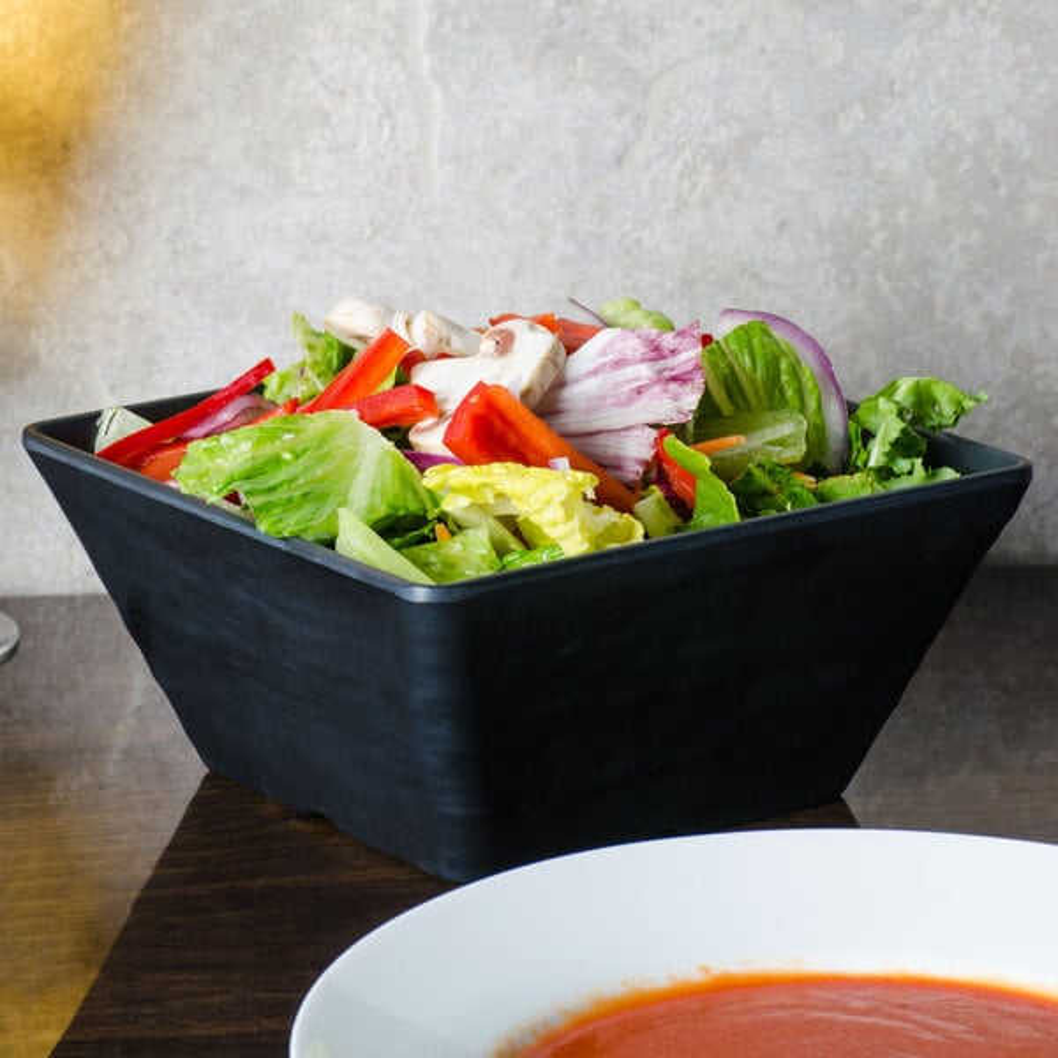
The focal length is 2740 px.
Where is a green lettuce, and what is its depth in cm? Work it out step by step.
Position in the image: (309, 475)
Opposite edges: (184, 459), (431, 496)
Span in the image = √((431 - 184)² + (496 - 459)²) = 250 px
True span ≈ 6.5 cm
Depth = focal length × true span / span in the image = 2740 × 6.5 / 250 = 71.2 cm
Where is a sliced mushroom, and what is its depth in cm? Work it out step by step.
Position in the image: (492, 365)
Opposite edges: (409, 431), (556, 337)
Span in the image = √((556 - 409)² + (431 - 337)²) = 174 px
True span ≈ 4.8 cm
Depth = focal length × true span / span in the image = 2740 × 4.8 / 174 = 75.6 cm
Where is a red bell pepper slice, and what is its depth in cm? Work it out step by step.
Position in the image: (521, 439)
Opposite edges: (455, 409), (633, 494)
Span in the image = √((633 - 455)² + (494 - 409)²) = 197 px
True span ≈ 5.2 cm
Depth = focal length × true span / span in the image = 2740 × 5.2 / 197 = 72.3 cm
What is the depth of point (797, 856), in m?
0.626
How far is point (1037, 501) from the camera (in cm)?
104.1
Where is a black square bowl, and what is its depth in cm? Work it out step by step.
Position in the image: (538, 656)
Opposite edges: (136, 642), (919, 663)
Span in the image = √((919 - 136)² + (663 - 642)²) = 783 px
True span ≈ 20.4 cm
Depth = focal length × true span / span in the image = 2740 × 20.4 / 783 = 71.4 cm
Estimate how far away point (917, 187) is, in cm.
100.4
